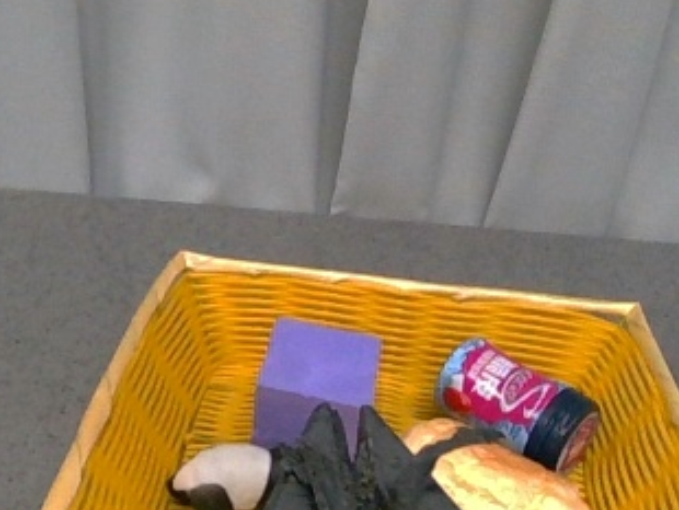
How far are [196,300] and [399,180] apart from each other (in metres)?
0.24

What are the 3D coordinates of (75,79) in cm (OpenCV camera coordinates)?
(-20.5, -13.6, 66.5)

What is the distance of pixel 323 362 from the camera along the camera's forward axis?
45.3cm

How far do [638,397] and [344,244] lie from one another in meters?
0.28

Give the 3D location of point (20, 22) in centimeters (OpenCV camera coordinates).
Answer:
(-23.9, -17.4, 63.6)

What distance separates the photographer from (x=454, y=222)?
743mm

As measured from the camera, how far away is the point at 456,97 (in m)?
0.69

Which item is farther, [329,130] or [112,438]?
[329,130]

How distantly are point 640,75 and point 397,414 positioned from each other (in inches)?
12.81

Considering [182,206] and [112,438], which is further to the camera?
[182,206]

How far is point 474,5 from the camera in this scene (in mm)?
645

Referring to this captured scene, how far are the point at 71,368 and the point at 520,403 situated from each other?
0.882ft

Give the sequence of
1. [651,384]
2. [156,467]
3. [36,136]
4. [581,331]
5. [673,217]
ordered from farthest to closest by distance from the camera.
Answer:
[673,217], [36,136], [581,331], [651,384], [156,467]

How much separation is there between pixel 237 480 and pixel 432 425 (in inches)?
4.17

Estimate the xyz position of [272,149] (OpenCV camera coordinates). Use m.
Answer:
(-0.054, -0.084, 0.699)

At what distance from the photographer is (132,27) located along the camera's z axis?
648 mm

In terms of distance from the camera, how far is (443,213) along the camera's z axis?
2.422 ft

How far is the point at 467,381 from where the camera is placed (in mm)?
487

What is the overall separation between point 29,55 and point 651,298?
0.50 m

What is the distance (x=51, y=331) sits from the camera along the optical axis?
560 millimetres

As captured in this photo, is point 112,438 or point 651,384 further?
point 651,384

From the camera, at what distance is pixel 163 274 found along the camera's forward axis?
0.52 metres

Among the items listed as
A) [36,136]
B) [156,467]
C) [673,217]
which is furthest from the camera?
[673,217]
